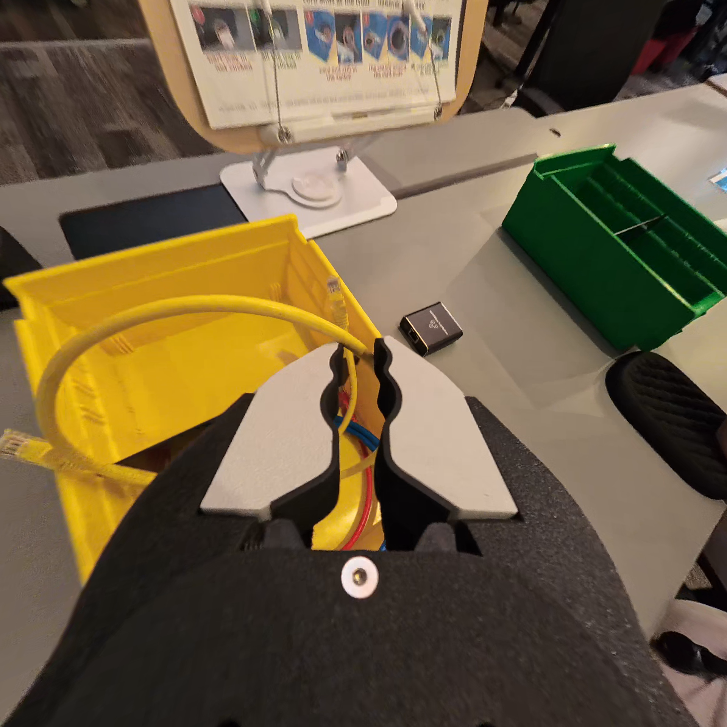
Depth-wise, the spot at (208, 54) or the spot at (73, 228): which comes first? -> That would be the spot at (208, 54).
Estimate the camera's range to the spot at (318, 283). -> Roughly 28.7 cm from the viewpoint.
From this vantage point, how far off is the spot at (127, 74)? -> Maybe 165.6 cm.
I'm trying to figure out if the spot at (524, 13) or the spot at (32, 206) is closer to the camera. Which? -> That would be the spot at (32, 206).
How far do you reckon the spot at (32, 206) is from the spot at (73, 228)? -> ~5.6 cm
